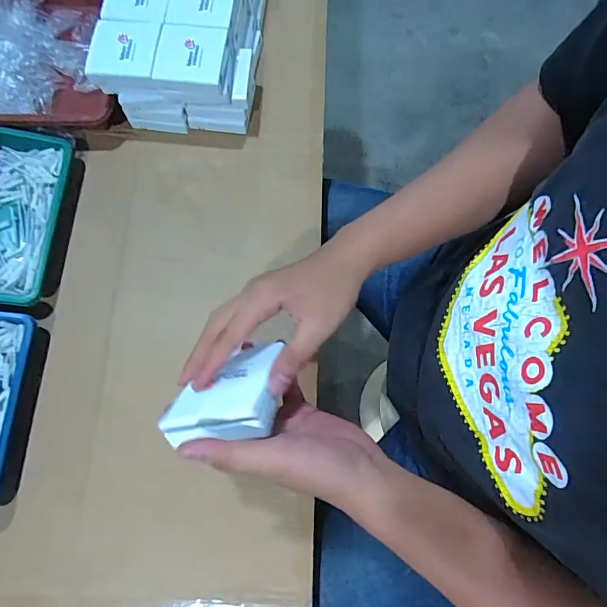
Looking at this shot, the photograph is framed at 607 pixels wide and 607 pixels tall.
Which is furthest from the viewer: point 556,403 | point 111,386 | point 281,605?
point 111,386

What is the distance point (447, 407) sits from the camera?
13.68 inches

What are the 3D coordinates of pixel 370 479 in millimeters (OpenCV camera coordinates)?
(45, 121, 290)

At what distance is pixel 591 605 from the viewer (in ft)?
0.887

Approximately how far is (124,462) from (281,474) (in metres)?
0.372

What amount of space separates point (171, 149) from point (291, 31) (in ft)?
2.145

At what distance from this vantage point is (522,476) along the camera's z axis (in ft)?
0.916

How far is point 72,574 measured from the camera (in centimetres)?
47.6

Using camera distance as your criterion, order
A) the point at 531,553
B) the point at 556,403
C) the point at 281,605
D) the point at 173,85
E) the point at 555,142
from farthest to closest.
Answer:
the point at 173,85
the point at 281,605
the point at 555,142
the point at 531,553
the point at 556,403

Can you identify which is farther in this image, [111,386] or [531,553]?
[111,386]

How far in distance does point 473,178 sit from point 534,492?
25.2 cm

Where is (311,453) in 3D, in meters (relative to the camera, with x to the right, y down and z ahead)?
(0.005, 0.100, 0.284)

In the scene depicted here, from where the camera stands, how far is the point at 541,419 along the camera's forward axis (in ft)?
0.822

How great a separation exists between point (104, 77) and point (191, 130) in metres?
0.125

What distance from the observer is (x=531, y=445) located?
0.262 meters

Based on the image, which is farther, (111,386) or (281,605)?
(111,386)

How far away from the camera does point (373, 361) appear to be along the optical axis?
123.8 centimetres

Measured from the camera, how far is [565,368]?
242 mm

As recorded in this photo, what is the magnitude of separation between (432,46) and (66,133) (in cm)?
148.7

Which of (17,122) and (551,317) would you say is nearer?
(551,317)

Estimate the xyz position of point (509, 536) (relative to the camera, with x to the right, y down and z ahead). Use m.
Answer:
(0.148, 0.167, 0.304)

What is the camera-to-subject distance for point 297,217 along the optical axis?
1.907ft

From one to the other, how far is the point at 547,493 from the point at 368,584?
0.317 metres
